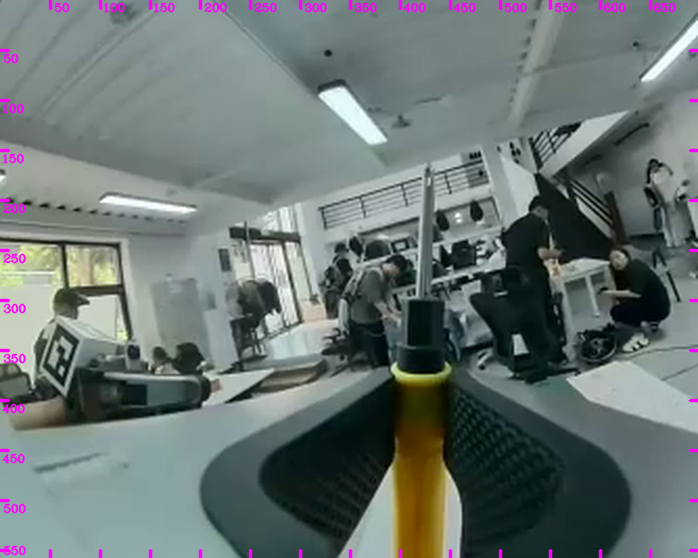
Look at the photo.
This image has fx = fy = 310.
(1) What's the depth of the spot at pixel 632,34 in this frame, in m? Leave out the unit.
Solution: 1.63
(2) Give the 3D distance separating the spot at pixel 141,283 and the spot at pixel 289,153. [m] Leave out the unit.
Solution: 2.98
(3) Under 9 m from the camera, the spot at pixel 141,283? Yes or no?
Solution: Yes
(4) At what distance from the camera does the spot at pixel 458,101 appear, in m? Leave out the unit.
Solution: 2.93
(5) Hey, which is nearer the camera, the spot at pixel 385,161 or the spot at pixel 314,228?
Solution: spot at pixel 385,161
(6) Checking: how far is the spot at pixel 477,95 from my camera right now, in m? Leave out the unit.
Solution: 2.81
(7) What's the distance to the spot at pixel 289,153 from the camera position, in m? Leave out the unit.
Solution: 3.55
